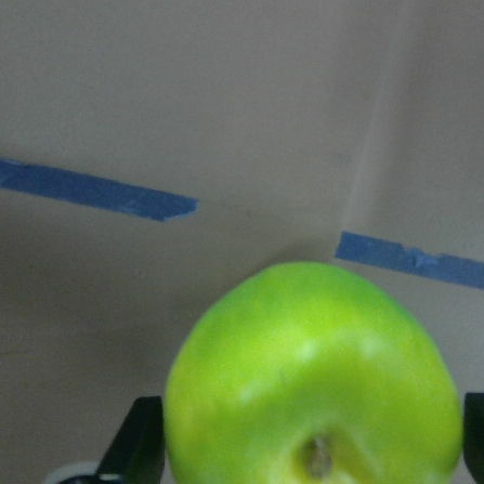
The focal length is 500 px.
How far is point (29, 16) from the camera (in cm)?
15.0
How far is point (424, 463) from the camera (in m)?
0.13
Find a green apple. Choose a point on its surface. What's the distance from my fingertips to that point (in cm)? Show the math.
Where the fingertips would meet: pixel (310, 406), depth ≈ 16.0 cm
Green apple: pixel (305, 380), depth ≈ 13.1 cm
Ahead = object depth − fingertip depth = 13.1 − 16.0 = -2.9 cm
Right of the fingertips ≈ -0.3 cm
Down from the fingertips ≈ -1.7 cm
Total distance = √(ahead² + right² + down²) = √((-2.9)² + (-0.3)² + (-1.7)²) = 3.4 cm
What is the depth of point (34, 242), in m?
0.16
